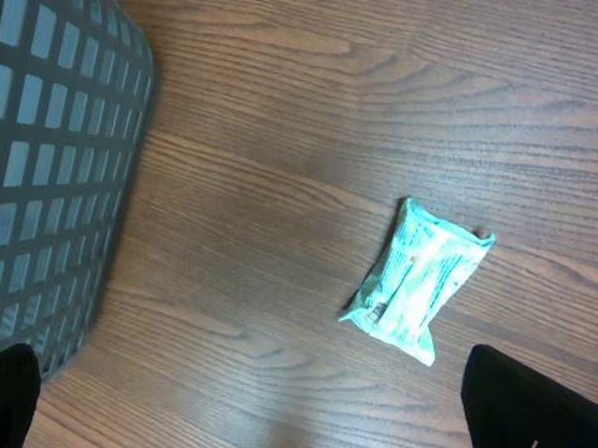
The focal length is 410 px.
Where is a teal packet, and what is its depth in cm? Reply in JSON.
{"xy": [429, 261], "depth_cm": 34.1}
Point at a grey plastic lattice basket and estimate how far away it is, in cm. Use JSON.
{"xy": [5, 131], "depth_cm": 20.7}
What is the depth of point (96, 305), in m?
0.43
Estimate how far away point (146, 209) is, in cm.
41.6
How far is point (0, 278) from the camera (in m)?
0.25
